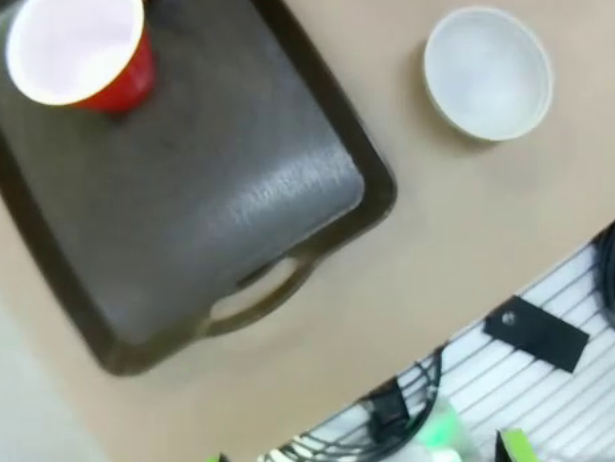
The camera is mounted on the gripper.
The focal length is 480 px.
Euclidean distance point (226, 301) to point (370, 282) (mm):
127
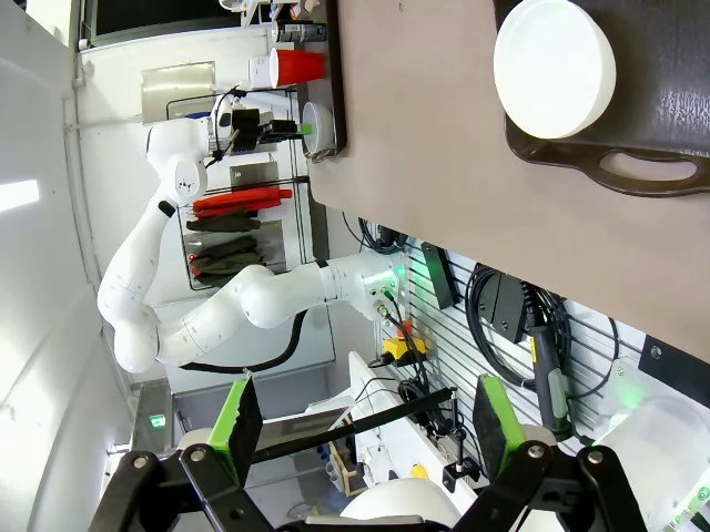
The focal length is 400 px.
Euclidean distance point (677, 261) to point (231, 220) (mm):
4466
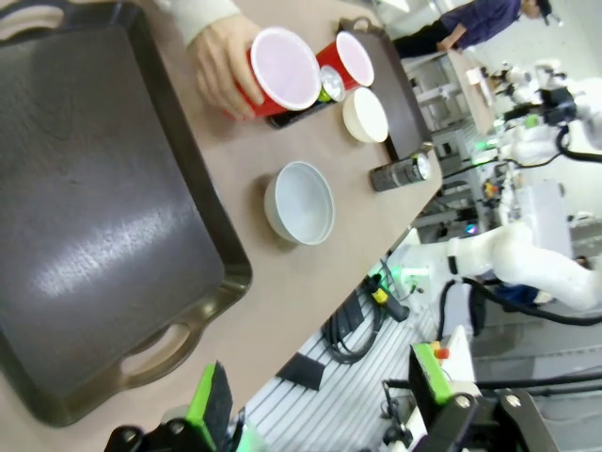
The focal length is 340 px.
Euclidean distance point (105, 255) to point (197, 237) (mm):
117
